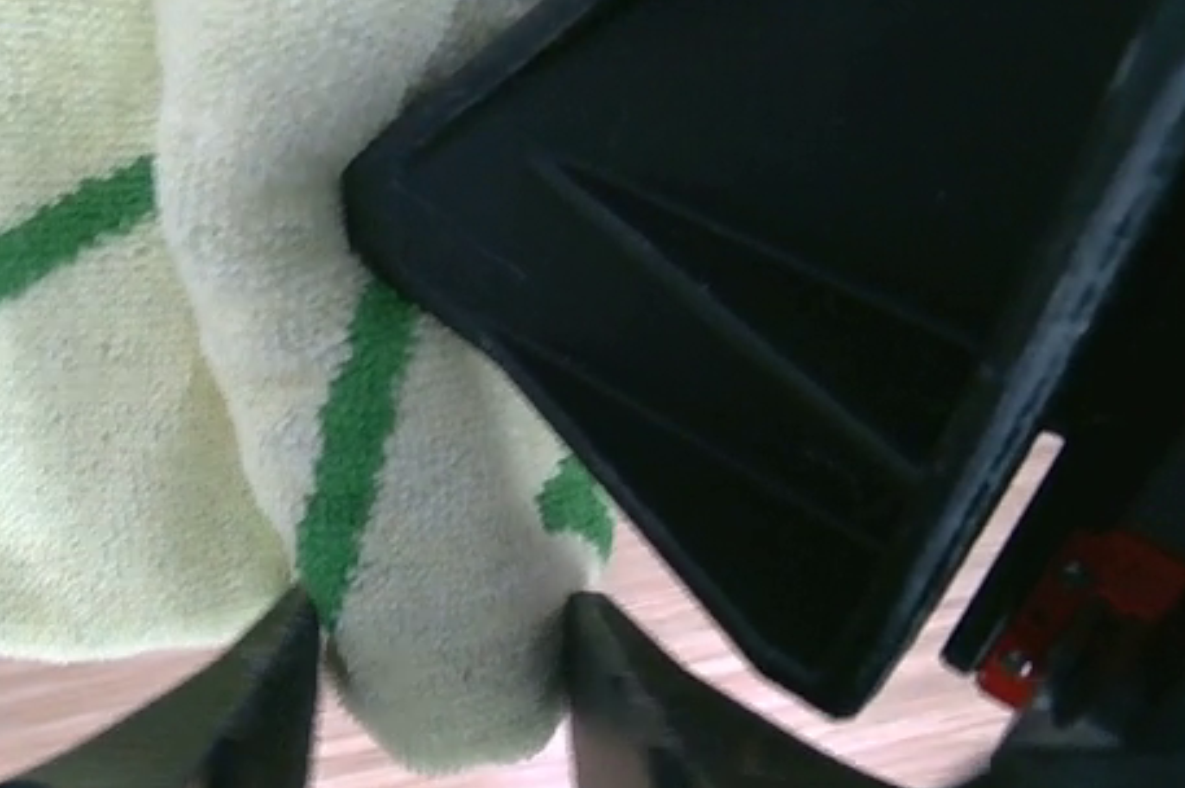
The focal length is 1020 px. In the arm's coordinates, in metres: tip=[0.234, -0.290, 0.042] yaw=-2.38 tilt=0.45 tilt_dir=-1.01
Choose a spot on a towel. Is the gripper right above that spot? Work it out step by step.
Towel: pixel (32, 369)
Spot straight below the gripper: (451, 614)
Offset right in the picture ≈ -0.057 m
Offset up in the picture ≈ 0.035 m
Picture right, in the arm's axes = (cos(yaw), sin(yaw)) = (cos(-2.38), sin(-2.38)) = (-0.724, -0.690)
Picture up, in the arm's axes = (-sin(yaw), cos(yaw)) = (0.690, -0.724)
Move = offset right · picture right + offset up · picture up = -0.057 · (-0.724, -0.690) + 0.035 · (0.690, -0.724) = (0.065, 0.014) m
New position = tip + move = (0.234, -0.290) + (0.065, 0.014) = (0.299, -0.276) m
Length of the move = √(0.065² + 0.014²) = 0.066 m
Lined up (within 0.02 m)? 0.066 ≥ 0.02, so no
